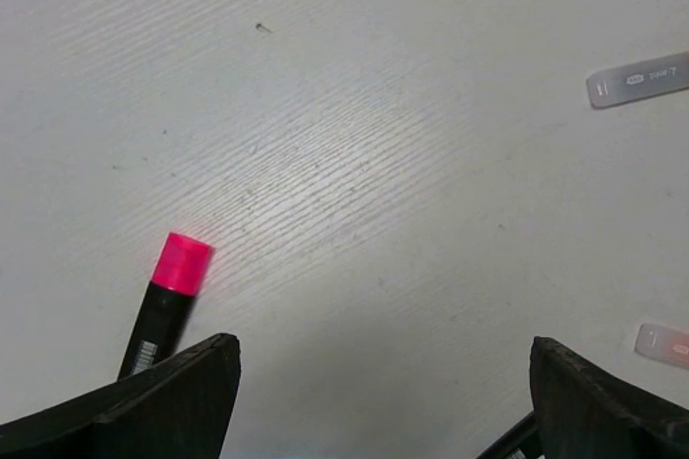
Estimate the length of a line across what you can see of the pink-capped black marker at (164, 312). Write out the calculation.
Actual size ≈ 2.8 cm
Edges: (141, 303), (186, 320)
Apparent size = √((186 - 141)² + (320 - 303)²) = 48 px
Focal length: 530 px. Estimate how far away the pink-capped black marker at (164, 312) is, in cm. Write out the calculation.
Distance from the camera = focal length × actual size / apparent size = 530 × 2.8 / 48 = 30.9 cm
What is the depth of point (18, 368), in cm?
31.8
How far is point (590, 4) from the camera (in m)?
0.360
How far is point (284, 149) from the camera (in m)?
0.334
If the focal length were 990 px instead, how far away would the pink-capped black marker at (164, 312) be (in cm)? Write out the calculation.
Distance from the camera = focal length × actual size / apparent size = 990 × 2.8 / 48 = 57.8 cm
